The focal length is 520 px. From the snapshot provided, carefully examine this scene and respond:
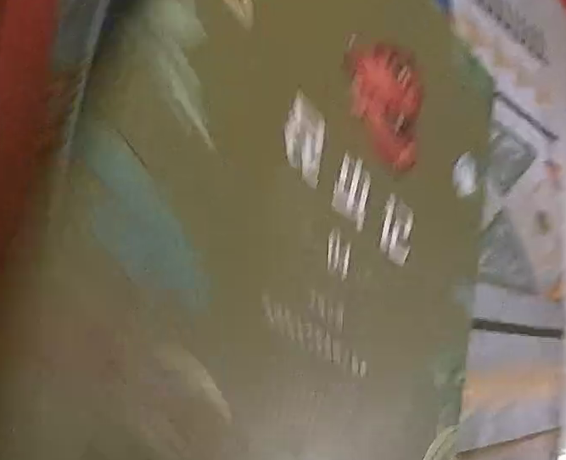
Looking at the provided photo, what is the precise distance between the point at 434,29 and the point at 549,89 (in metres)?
0.171

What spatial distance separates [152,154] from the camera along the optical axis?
0.105 m

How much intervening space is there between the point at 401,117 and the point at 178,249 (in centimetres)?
10.2

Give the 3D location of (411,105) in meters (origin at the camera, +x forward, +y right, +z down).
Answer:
(0.181, 0.044, -0.046)

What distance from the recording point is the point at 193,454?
101 millimetres

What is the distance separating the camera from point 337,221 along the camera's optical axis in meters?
0.145

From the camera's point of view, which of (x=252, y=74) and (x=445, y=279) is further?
(x=445, y=279)

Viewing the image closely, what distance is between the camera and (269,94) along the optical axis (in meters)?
0.131

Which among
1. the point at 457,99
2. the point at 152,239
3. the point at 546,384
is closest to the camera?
the point at 152,239

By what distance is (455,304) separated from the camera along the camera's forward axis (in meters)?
0.192

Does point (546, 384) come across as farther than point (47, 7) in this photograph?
Yes

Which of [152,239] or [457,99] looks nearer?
[152,239]

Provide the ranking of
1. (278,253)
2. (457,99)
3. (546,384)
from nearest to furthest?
(278,253) < (457,99) < (546,384)

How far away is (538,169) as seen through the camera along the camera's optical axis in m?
0.291

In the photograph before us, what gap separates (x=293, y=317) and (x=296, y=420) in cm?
2.6

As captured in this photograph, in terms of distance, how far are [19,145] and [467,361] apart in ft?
0.571

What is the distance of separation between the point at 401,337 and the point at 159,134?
100 millimetres

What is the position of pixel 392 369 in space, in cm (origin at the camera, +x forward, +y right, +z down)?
(15.6, 3.4, 4.3)

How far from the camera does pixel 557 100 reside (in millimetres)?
335

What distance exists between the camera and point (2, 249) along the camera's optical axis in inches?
4.01

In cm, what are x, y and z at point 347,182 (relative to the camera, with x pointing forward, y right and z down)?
(15.0, 1.8, -1.4)

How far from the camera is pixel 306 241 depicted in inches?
5.30

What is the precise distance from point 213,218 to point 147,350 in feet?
0.106
